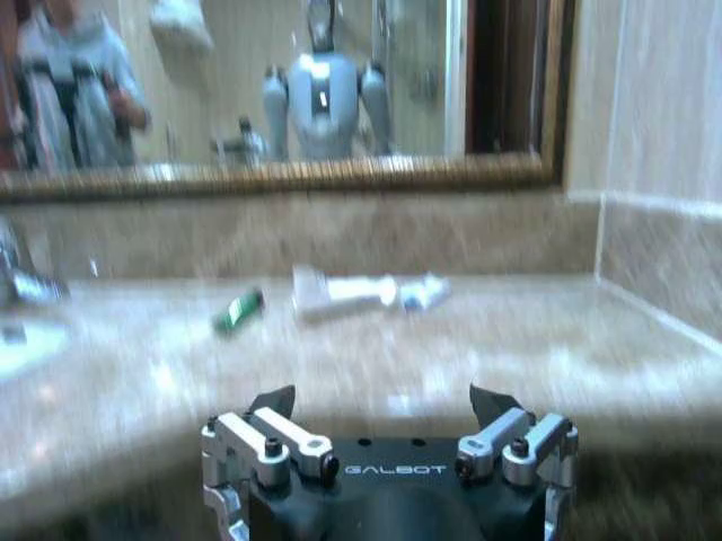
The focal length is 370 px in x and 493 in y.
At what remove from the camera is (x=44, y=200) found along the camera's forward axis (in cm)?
75.9

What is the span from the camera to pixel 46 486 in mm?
387

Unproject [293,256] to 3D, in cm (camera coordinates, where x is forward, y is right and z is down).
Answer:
(74.3, -13.9, -3.3)

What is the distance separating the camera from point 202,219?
74.1 centimetres

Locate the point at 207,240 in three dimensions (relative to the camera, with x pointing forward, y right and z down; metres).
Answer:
(0.750, -0.318, -0.058)

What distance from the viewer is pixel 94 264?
771 millimetres

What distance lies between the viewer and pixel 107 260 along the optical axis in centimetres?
77.0

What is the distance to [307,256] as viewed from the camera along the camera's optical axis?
74.1 cm

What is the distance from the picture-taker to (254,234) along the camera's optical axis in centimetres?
74.0

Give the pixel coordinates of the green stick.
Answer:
(239, 310)

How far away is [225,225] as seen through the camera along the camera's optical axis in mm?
741
